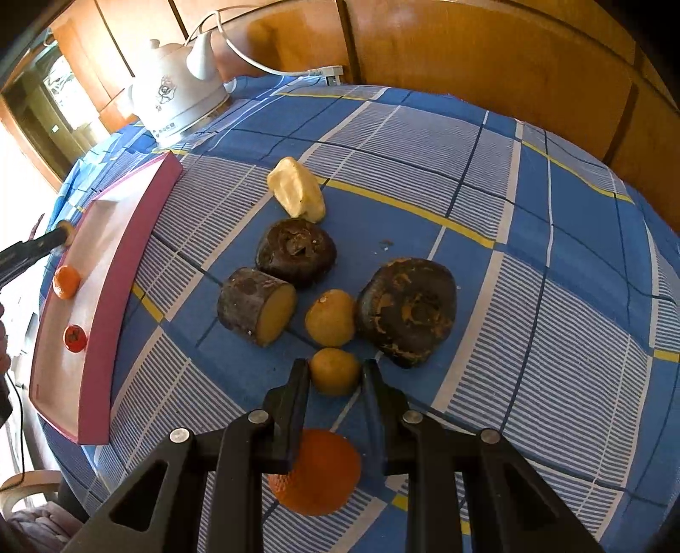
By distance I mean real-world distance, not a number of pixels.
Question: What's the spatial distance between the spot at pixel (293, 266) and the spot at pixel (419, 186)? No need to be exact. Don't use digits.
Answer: Eleven centimetres.

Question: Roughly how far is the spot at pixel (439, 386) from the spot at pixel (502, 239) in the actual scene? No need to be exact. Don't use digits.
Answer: Ten centimetres.

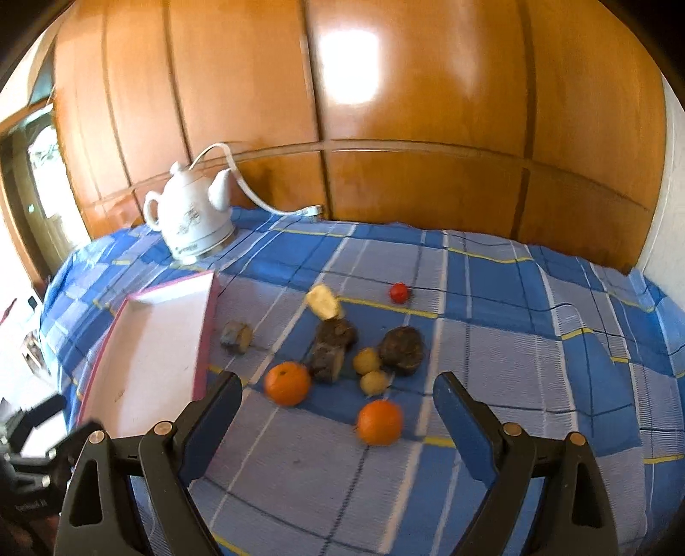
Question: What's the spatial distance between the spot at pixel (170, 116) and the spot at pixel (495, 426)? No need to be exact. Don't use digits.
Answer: Eighty-two centimetres.

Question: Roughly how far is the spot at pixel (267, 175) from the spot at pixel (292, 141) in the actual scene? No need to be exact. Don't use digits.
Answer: Ten centimetres.

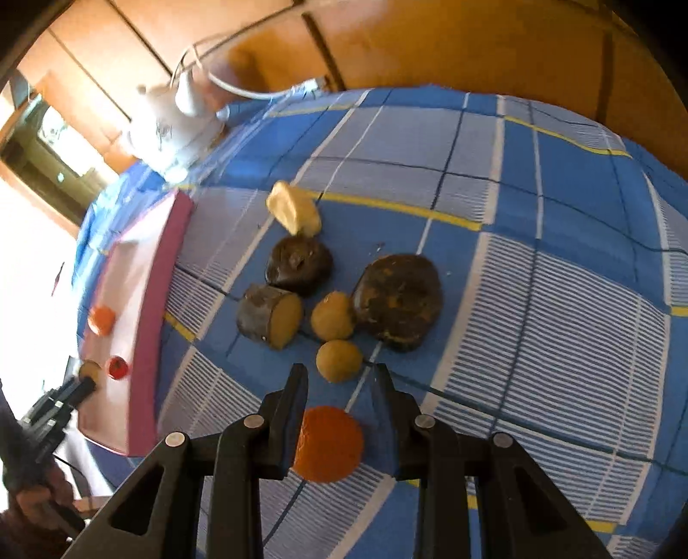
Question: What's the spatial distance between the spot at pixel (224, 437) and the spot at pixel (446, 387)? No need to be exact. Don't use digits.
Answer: Eleven centimetres.

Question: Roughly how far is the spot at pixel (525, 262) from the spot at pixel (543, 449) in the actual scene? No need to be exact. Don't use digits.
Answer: Eleven centimetres.

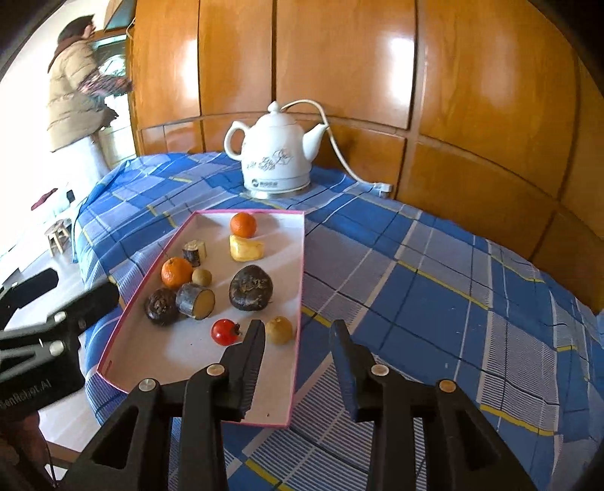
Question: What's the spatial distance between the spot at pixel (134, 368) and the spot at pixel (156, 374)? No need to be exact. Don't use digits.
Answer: Three centimetres.

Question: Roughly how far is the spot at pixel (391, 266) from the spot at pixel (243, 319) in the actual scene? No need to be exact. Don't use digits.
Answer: Twenty-one centimetres.

